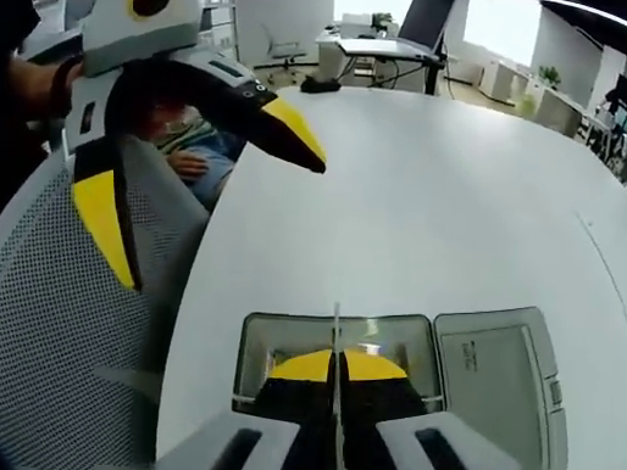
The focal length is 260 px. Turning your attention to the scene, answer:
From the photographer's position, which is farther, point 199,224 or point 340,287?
point 199,224

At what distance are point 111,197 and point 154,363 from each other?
0.175m

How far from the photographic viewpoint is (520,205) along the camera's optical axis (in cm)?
28.5

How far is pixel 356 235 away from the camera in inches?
9.92

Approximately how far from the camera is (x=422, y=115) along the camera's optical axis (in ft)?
1.567

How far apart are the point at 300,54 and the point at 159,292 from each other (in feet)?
12.898

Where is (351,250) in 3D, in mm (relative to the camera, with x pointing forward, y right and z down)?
(240, 36, 14)

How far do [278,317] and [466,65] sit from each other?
5.076 meters

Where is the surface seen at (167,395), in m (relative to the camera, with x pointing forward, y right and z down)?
(0.148, -0.117, 0.125)

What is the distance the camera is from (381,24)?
188.8 cm

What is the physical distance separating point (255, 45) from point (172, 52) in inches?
178.19

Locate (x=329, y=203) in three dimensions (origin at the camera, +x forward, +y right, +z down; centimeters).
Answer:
(28.3, 1.8, -3.4)

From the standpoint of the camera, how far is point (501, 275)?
211 mm

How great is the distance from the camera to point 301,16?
9.631 feet

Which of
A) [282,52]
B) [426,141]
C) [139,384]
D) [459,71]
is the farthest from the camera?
[459,71]

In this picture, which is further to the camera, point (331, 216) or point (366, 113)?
point (366, 113)

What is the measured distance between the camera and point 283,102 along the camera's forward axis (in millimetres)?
130

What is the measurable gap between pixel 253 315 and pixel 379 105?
521 mm

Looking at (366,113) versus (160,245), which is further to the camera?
(366,113)

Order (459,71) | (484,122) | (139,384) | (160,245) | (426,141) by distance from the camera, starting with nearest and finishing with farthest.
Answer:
(139,384) < (160,245) < (426,141) < (484,122) < (459,71)

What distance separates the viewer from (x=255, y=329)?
14.8cm

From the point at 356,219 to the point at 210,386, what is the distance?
0.210 metres

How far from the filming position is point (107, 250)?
0.075 m
